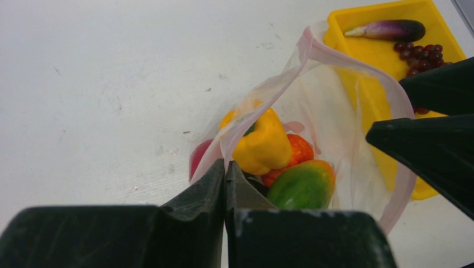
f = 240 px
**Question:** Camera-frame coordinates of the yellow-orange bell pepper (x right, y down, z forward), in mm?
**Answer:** (27, 17, 244)

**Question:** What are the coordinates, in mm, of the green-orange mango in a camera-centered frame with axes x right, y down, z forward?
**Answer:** (64, 51, 233)

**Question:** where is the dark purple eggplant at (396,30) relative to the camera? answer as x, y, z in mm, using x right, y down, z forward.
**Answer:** (338, -225, 504)

